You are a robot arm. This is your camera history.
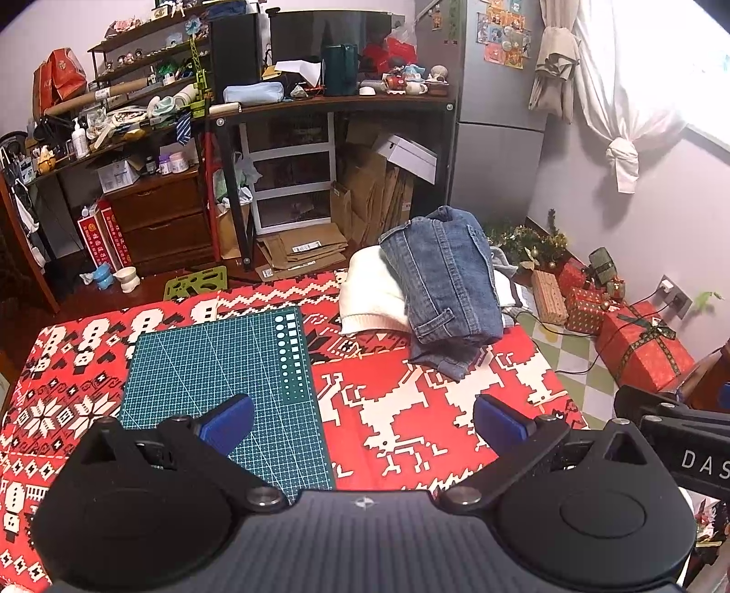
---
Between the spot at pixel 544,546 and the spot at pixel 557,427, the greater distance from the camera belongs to the spot at pixel 557,427.
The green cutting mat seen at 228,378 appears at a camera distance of 451 mm.
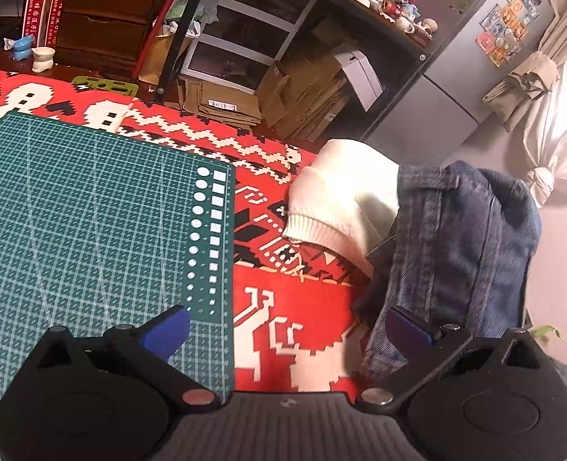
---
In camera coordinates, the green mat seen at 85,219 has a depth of 220 mm.
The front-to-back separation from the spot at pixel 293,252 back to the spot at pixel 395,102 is 922 mm.
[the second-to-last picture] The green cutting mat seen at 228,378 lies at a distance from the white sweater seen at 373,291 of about 246 mm.
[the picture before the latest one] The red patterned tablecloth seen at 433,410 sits 415 mm from the camera.
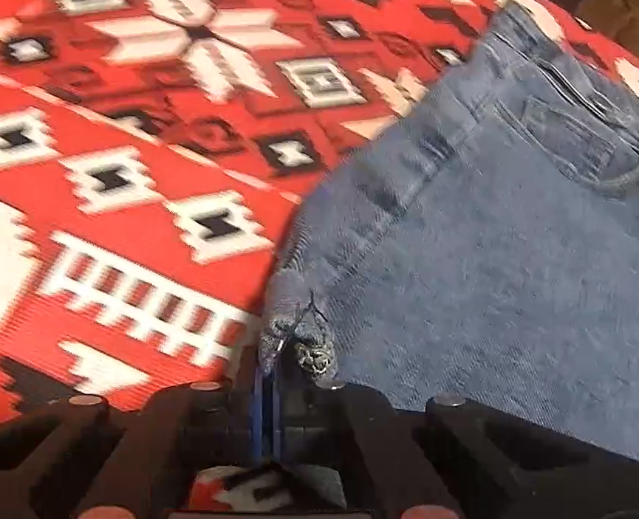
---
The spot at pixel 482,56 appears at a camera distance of 284 mm.
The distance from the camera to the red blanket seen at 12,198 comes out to 178 mm.
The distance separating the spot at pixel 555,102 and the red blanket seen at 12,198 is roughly 291 mm.
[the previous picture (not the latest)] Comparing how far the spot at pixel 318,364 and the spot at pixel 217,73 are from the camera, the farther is the spot at pixel 217,73.
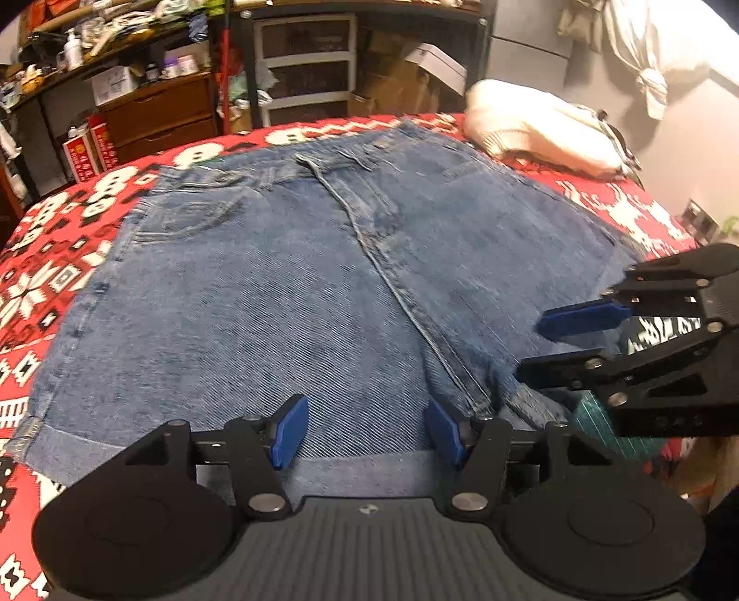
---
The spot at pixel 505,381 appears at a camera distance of 154 mm.
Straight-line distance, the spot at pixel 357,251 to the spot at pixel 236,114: 1267 mm.
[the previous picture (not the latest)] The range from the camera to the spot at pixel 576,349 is 215 mm.
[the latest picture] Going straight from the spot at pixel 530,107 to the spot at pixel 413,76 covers 1059 mm.
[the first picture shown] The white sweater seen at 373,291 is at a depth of 501 mm.
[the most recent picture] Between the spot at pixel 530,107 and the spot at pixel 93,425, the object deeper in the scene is the spot at pixel 530,107.
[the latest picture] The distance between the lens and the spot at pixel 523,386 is 150 mm.
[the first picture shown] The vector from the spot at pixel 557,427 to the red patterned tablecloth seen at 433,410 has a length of 344 mm.
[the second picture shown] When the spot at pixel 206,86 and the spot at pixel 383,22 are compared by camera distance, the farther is the spot at pixel 206,86.
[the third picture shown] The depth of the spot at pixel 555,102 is 300 mm.
